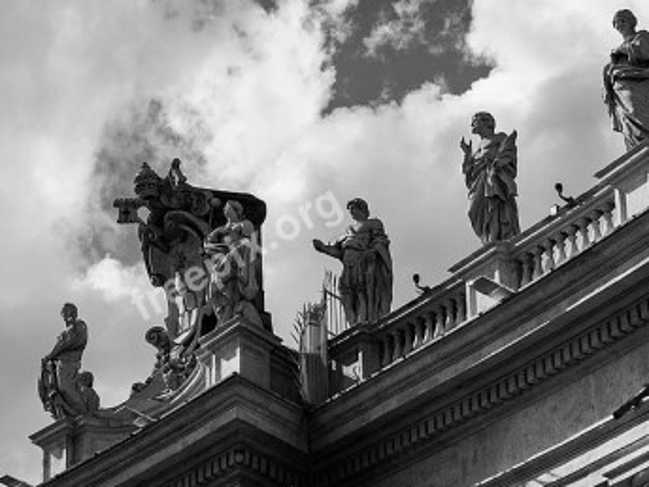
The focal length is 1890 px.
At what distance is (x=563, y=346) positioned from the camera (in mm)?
24400

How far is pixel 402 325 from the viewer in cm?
2799

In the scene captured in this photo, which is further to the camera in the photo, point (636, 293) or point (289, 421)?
point (289, 421)

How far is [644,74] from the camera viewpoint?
25468 millimetres

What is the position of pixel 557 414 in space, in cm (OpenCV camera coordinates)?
(302, 221, 2449)

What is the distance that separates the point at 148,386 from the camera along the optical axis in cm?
3133

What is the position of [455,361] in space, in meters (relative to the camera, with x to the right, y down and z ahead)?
(1.78, 1.60, 25.64)

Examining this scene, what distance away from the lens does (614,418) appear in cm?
2336

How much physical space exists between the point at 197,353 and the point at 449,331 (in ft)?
16.1

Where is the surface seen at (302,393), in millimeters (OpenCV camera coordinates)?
(-327, 2266, 28466)

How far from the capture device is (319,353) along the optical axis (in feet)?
94.3

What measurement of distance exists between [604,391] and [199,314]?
9092 mm

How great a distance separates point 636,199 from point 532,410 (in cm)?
307

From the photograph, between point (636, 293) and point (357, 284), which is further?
point (357, 284)

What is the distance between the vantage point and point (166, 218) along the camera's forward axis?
109ft

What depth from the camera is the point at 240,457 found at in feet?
88.7

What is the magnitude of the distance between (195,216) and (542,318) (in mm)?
10351

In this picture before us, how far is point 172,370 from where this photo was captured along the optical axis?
101ft

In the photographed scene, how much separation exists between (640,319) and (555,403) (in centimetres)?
180

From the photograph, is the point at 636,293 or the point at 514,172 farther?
the point at 514,172

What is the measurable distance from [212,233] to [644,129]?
332 inches
